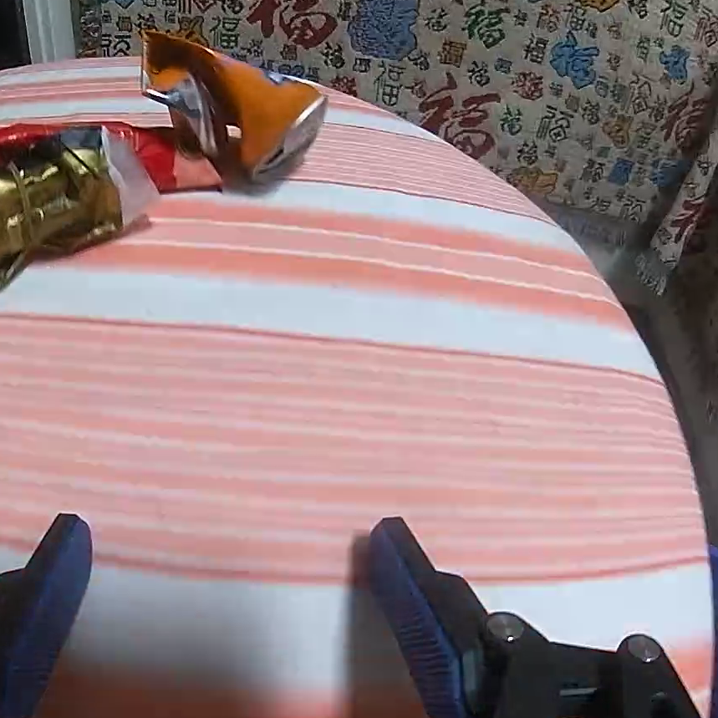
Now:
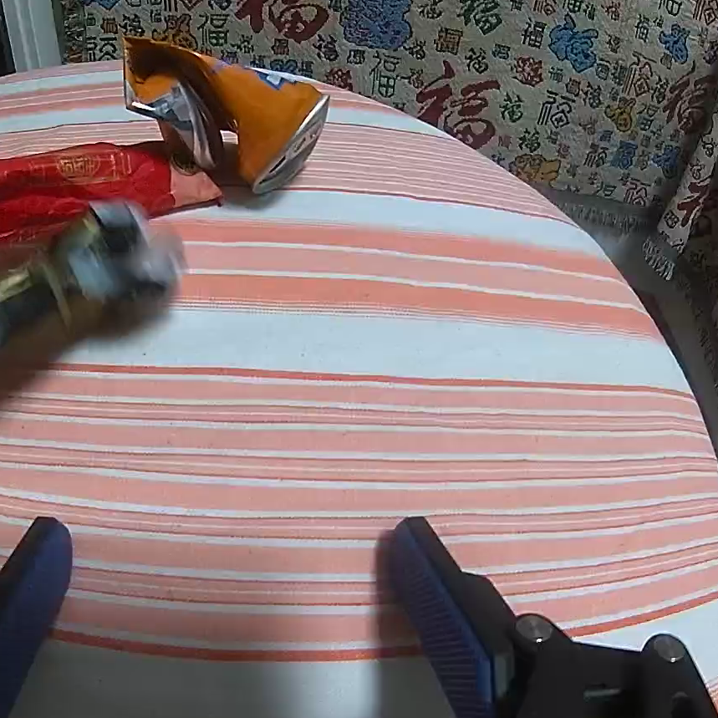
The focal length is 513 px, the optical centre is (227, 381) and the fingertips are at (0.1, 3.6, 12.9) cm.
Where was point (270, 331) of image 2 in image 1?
[260, 297]
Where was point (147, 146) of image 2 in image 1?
[157, 131]
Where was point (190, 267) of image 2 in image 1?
[190, 241]
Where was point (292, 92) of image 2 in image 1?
[292, 89]
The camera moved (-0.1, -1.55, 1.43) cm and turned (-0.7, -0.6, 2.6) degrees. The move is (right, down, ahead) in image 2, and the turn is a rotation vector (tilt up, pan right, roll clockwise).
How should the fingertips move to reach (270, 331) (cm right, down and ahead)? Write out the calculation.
Match in image 1: (260, 297)
Lens distortion: small
Corrected for the turn = (260, 297) rotated by (0.7, 0.6, -2.6) degrees = (261, 289)
Shift in y = 289 - 331 = -42 px
Pixels from centre = 289 - 381 = -92 px
Depth = (focal length * move down - pixels from centre * move ahead) / shift = (513 * (-1.55) - (-92) * 1.43) / (-42) = (-795.15 - (-131.56)) / (-42) = -663.59 / (-42) = 15.8 cm
Right of the camera = (x - centre x) * depth / focal length = (270 - 227) * 15.8 / 513 = 1.3 cm
Down from the camera = (y - centre y) * depth / focal length = (331 - 381) * 15.8 / 513 = -1.5 cm
From the fingertips = (right, down, depth) - fingertips = (1.3, -1.5, 15.8) - (0.1, 3.6, 12.9) = (1.2, -5.1, 2.9) cm
Between the fingers? no
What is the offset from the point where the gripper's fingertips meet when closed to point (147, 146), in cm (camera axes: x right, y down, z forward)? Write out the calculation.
Match in image 1: (157, 131)
Lens distortion: too large to triangulate
Estimated depth ≈ 19.1 cm
Right of the camera ≈ -3.3 cm
Down from the camera ≈ -9.5 cm
From the fingertips = (right, down, depth) - fingertips = (-3.3, -9.5, 19.1) - (0.1, 3.6, 12.9) = (-3.4, -13.1, 6.2) cm
Between the fingers? no
